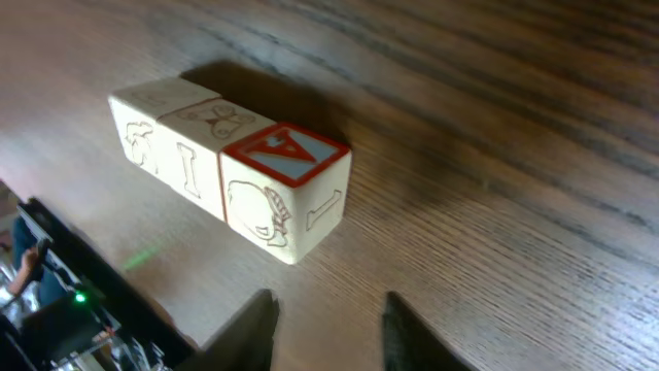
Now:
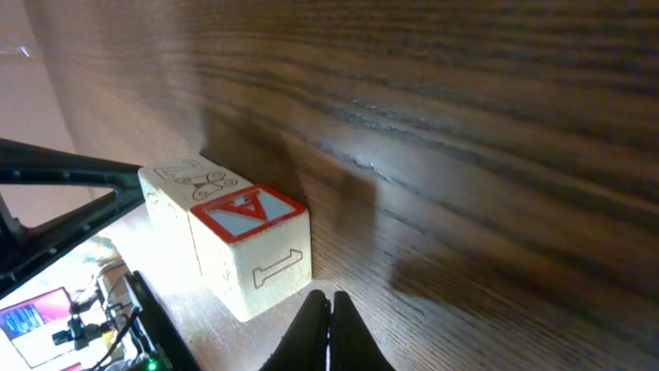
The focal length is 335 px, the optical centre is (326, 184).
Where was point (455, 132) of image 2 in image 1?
[550, 97]
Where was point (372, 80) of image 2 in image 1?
[467, 32]
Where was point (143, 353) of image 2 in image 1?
[65, 286]
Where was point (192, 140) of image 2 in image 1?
[164, 58]
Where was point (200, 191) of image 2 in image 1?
[218, 128]
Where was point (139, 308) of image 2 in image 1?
[49, 240]
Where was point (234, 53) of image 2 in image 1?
out of view
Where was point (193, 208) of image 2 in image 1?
[225, 149]
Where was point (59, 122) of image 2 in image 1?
out of view
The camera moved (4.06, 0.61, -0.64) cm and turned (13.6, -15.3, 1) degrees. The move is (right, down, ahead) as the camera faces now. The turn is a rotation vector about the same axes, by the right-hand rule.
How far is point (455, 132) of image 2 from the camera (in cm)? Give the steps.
Match in image 1: (550, 97)
Lens distortion: small
With the camera's turn undone = (550, 97) rotated by (-13.6, 15.3, -1) degrees = (697, 162)
Disparity in x = 697 - 455 = 242 px
Pixels from centre = 697 - 326 = 371 px
Depth = (focal length * move right - pixels from centre * move ahead) / disparity = (335 * 4.06 - 371 * (-0.64)) / 242 = (1360.1 - (-237.44)) / 242 = 1597.54 / 242 = 6.6 cm
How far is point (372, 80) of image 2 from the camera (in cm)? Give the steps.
Match in image 1: (467, 32)
Lens distortion: small
With the camera's turn undone = (467, 32) rotated by (-13.6, 15.3, -1) degrees = (568, 101)
Disparity in x = 568 - 372 = 196 px
Pixels from centre = 568 - 326 = 242 px
Depth = (focal length * move right - pixels from centre * move ahead) / disparity = (335 * 4.06 - 242 * (-0.64)) / 196 = (1360.1 - (-154.88)) / 196 = 1514.98 / 196 = 7.7 cm
